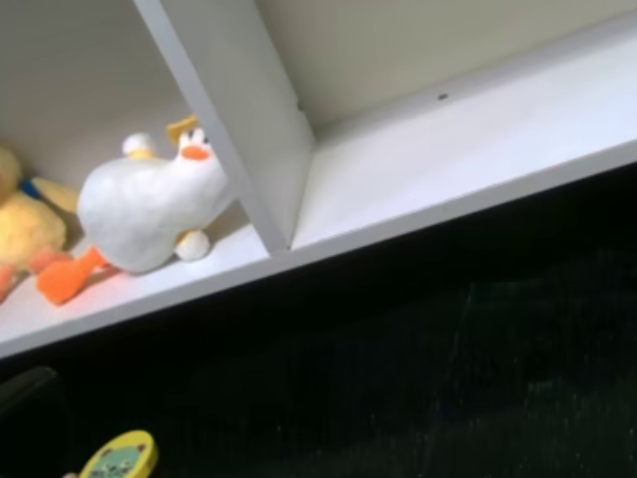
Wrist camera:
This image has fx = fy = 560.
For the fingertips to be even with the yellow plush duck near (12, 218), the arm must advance 31 centimeters.
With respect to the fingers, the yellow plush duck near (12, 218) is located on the left.
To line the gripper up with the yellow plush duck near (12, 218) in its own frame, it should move 26 centimeters to the left and 14 centimeters down.
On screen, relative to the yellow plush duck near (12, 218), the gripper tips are lower.
